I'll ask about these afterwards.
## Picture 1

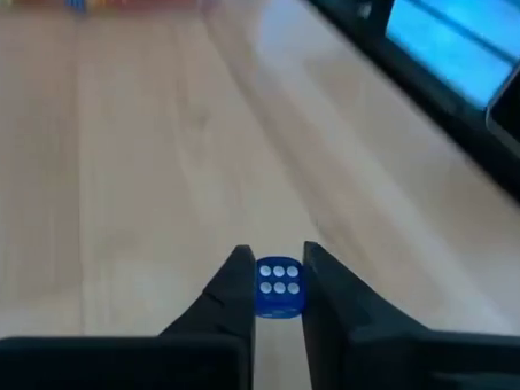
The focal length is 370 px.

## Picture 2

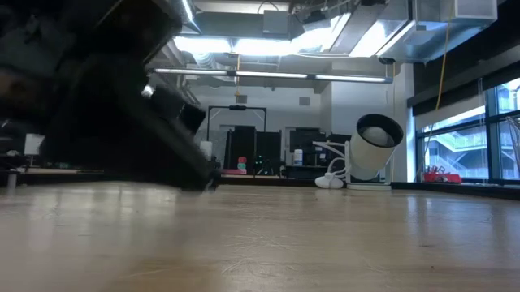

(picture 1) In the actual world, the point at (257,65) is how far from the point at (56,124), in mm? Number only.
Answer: 139
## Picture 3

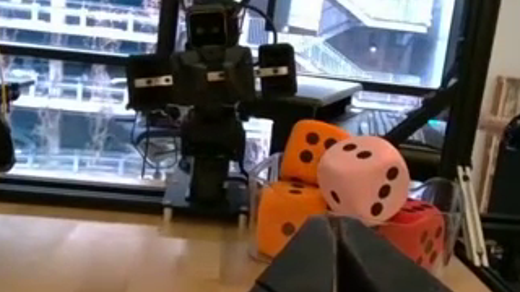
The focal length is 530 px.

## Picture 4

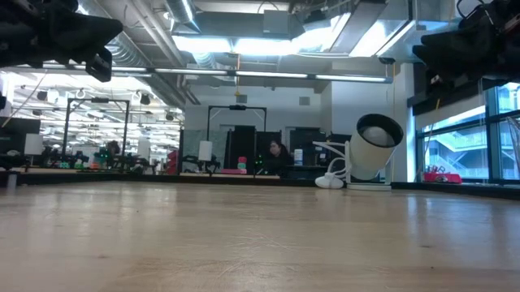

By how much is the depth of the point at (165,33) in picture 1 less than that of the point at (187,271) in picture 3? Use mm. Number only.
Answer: 195
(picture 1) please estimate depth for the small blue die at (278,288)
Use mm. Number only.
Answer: 90
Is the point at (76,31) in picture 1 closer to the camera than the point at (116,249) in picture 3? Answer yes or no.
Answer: yes
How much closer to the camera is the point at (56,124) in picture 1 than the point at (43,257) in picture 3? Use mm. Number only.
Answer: 282
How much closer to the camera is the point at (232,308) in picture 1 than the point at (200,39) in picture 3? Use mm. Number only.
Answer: 480
